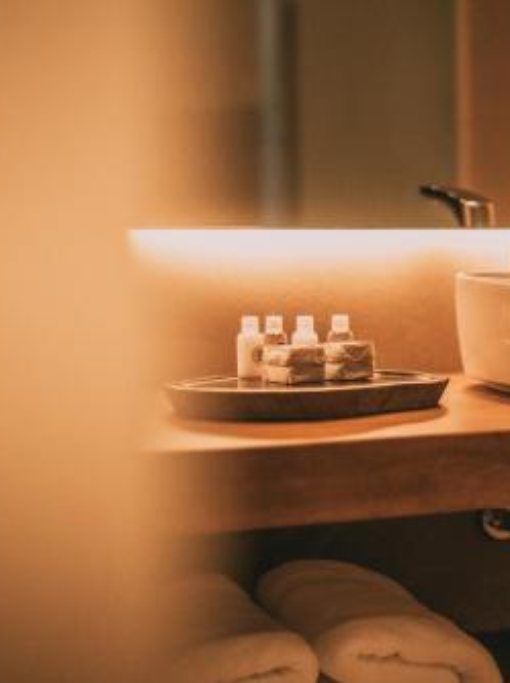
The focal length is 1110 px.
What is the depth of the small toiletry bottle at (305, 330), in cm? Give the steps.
Endpoints: (305, 314), (305, 345)
Real size ≈ 3.8 cm
Size in the image = 345 - 314 = 31 px
Depth = focal length · real size / size in the image = 1110 · 3.8 / 31 = 136.1 cm
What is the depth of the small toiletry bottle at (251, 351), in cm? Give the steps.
Endpoints: (249, 315), (249, 380)
Real size ≈ 7.9 cm
Size in the image = 380 - 315 = 65 px
Depth = focal length · real size / size in the image = 1110 · 7.9 / 65 = 134.9 cm
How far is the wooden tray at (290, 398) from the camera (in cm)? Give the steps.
Endpoints: (170, 403), (444, 392)
Real size ≈ 28.8 cm
Size in the image = √((444 - 170)² + (403 - 392)²) = 274 px
Depth = focal length · real size / size in the image = 1110 · 28.8 / 274 = 116.7 cm
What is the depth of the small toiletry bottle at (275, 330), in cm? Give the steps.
Endpoints: (275, 314), (275, 345)
Real size ≈ 3.8 cm
Size in the image = 345 - 314 = 31 px
Depth = focal length · real size / size in the image = 1110 · 3.8 / 31 = 136.1 cm
